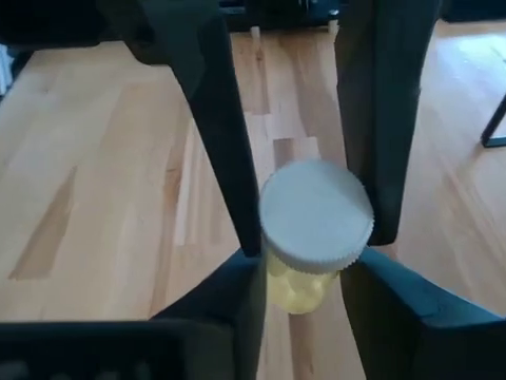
the white cap grip opening (centimeters) = 2.4
the white cap distance to camera (centimeters) = 7.2
